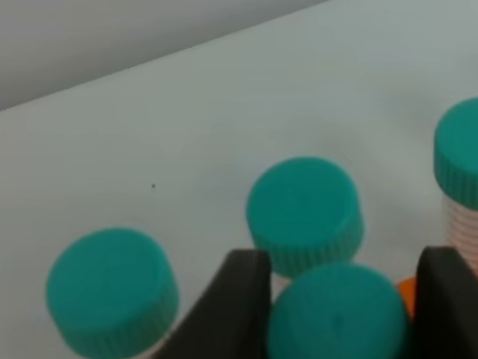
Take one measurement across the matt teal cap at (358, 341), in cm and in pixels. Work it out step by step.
Real size ≈ 1.9 cm
Endpoints: (268, 341), (411, 341)
Size in pixels = 411 - 268 = 143 px
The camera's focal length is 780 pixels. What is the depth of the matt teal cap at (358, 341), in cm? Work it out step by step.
Distance = focal length * real size / size in pixels = 780 * 1.9 / 143 = 10.4 cm
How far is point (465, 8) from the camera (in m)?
0.385
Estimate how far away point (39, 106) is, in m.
0.352
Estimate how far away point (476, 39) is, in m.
0.367
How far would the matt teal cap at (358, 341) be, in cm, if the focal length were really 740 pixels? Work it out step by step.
Distance = focal length * real size / size in pixels = 740 * 1.9 / 143 = 9.8 cm
